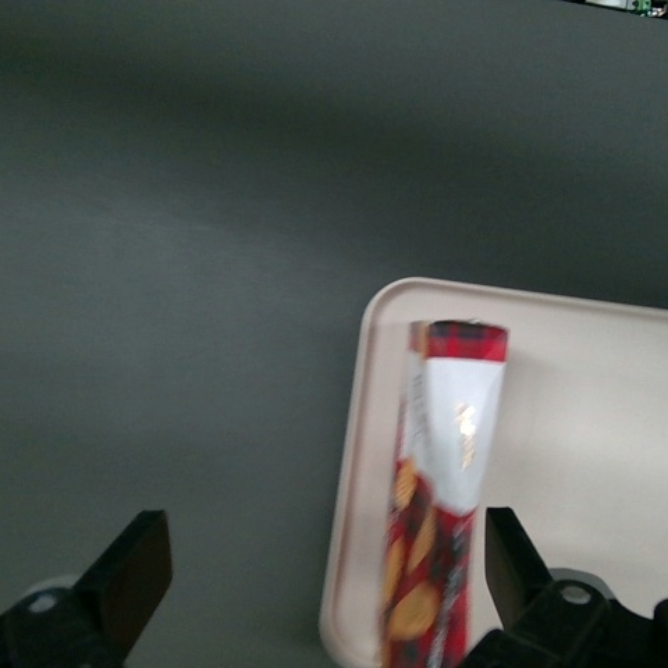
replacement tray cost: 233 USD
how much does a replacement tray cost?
233 USD
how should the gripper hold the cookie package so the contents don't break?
gently, across its narrow sides
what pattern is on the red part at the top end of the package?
tartan plaid
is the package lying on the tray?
yes, it is
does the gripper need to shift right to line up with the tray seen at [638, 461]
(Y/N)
Y.
